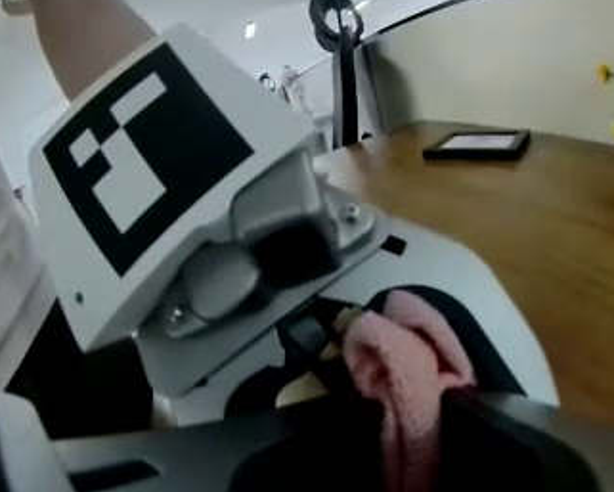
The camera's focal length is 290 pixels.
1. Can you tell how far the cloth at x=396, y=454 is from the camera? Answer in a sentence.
The depth of the cloth at x=396, y=454 is 81mm.
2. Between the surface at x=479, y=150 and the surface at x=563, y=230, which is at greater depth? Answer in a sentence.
Of the pair the surface at x=479, y=150 and the surface at x=563, y=230, the one farther out is the surface at x=479, y=150.
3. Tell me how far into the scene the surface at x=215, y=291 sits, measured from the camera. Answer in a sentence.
The estimated depth of the surface at x=215, y=291 from the camera is 91mm.
